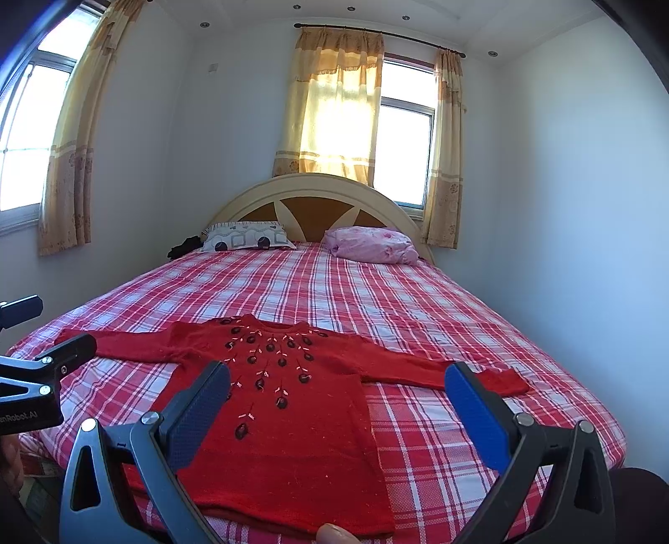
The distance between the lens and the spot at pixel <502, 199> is 1.81 metres.
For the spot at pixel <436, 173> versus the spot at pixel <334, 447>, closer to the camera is the spot at pixel <334, 447>.
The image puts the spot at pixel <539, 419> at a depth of 0.32 metres.
